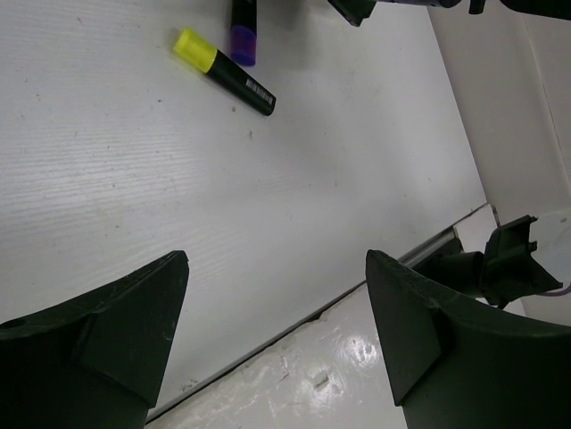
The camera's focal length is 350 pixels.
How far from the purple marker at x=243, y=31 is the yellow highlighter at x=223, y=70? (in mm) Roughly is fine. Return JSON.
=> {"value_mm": 55}
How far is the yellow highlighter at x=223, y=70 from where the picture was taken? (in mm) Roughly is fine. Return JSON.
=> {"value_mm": 306}
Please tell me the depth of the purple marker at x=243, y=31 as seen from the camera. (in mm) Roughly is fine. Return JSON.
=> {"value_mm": 329}
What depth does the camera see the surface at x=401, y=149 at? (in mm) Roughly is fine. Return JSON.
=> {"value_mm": 517}
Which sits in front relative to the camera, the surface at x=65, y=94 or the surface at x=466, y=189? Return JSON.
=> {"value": "surface at x=65, y=94"}
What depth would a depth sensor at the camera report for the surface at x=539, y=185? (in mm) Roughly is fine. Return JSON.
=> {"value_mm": 654}
